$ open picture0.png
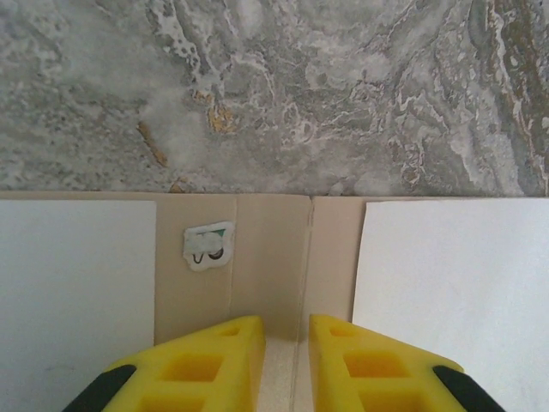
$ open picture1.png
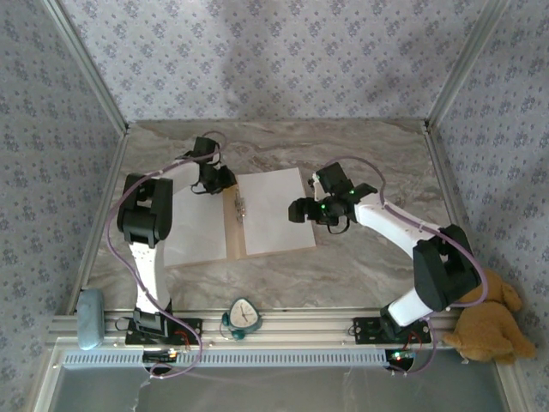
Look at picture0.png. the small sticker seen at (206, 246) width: 0.012 m
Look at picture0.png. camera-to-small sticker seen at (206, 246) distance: 0.083 m
